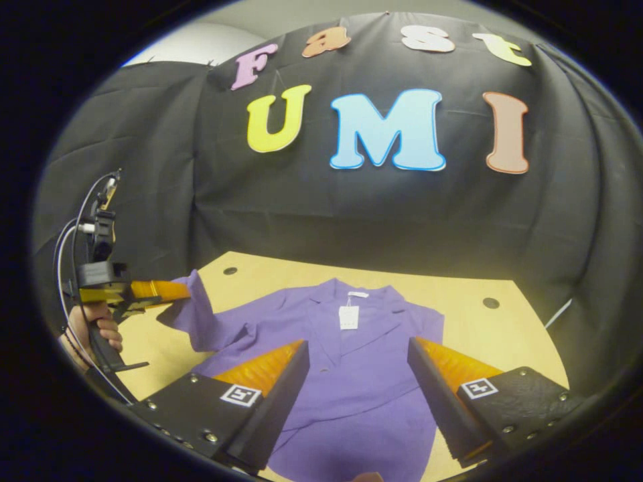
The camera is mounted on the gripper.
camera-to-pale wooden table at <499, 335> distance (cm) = 31.0
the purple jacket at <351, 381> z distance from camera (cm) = 27.2
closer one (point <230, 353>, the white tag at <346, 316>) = point <230, 353>
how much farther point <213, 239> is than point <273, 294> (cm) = 43.1
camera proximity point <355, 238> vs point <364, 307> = point <364, 307>
